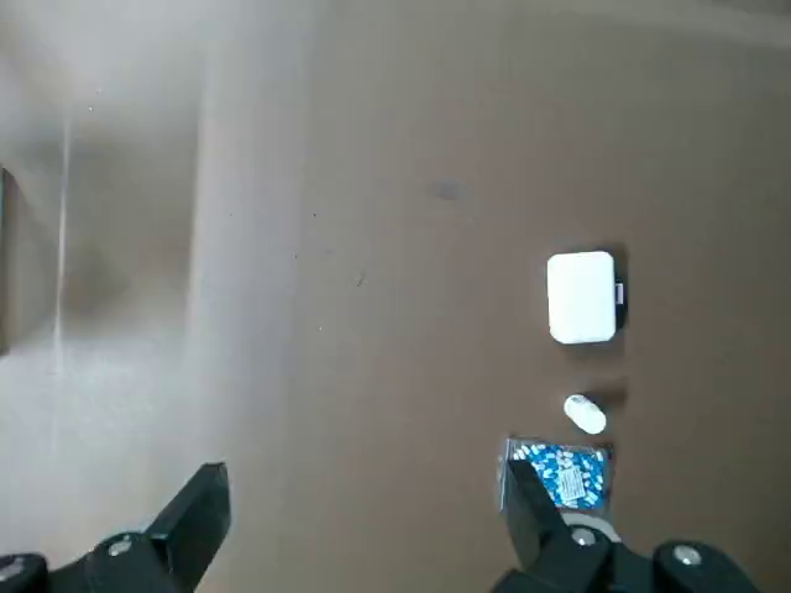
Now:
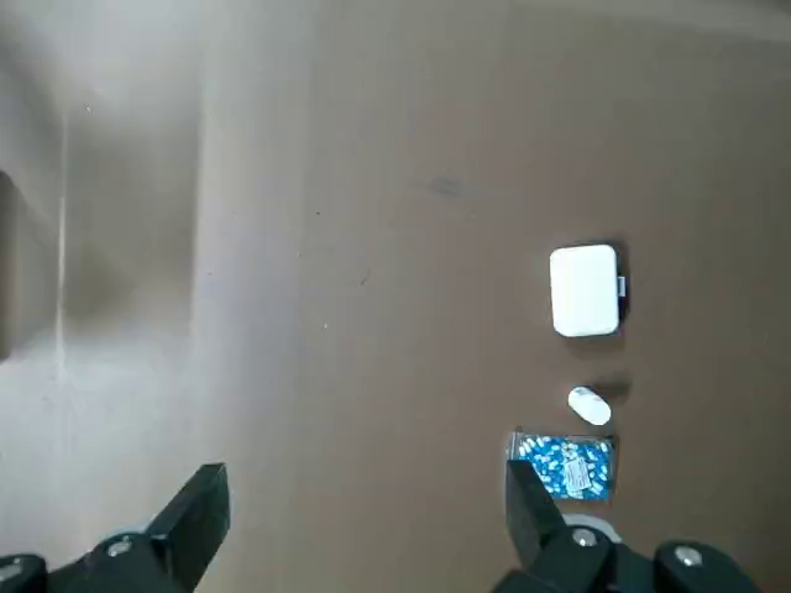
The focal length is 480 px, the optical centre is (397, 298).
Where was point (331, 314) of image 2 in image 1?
[327, 316]
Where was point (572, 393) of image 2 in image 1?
[568, 401]
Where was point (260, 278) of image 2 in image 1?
[256, 279]
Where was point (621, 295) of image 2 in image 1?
[618, 303]
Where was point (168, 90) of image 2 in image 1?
[169, 91]
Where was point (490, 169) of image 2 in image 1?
[488, 174]
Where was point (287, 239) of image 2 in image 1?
[284, 240]
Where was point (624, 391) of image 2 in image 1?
[621, 399]
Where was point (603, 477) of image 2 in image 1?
[599, 487]
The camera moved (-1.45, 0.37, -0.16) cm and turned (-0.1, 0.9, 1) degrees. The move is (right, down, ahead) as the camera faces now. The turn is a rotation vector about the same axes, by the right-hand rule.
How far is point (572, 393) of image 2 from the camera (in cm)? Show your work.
Same point in image 1: (568, 401)
Lens distortion: small
With the camera's turn undone = (568, 401) rotated by (0.1, -0.9, -1) degrees = (561, 397)
Parallax in x = 561 − 572 = -11 px
Pixels from centre = 561 − 397 = 164 px
Depth = (focal length × move right − pixels from centre × move ahead) / parallax = (480 × (-1.45) − 164 × (-0.16)) / (-11) = (-696 − (-26.24)) / (-11) = -669.76 / (-11) = 60.9 cm
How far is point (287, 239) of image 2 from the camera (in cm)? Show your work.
Same point in image 1: (284, 240)
Lens distortion: small
With the camera's turn undone = (284, 240) rotated by (0.1, -0.9, -1) degrees = (275, 241)
Parallax in x = 275 − 287 = -12 px
Pixels from centre = 275 − 397 = -122 px
Depth = (focal length × move right − pixels from centre × move ahead) / parallax = (480 × (-1.45) − (-122) × (-0.16)) / (-12) = (-696 − 19.52) / (-12) = -715.52 / (-12) = 59.6 cm
